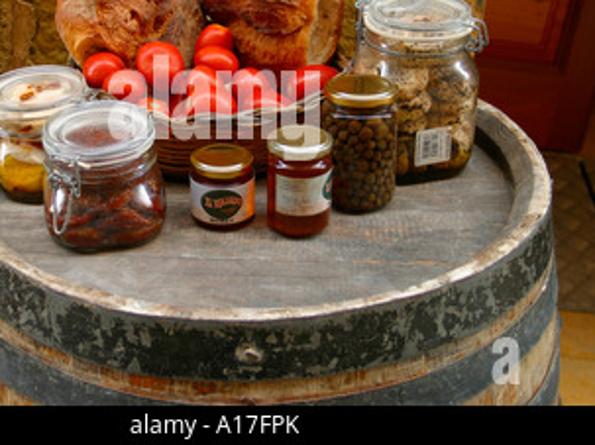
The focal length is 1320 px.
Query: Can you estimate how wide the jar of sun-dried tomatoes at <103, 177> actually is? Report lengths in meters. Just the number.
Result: 0.11
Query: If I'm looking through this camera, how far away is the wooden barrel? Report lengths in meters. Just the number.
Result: 1.18
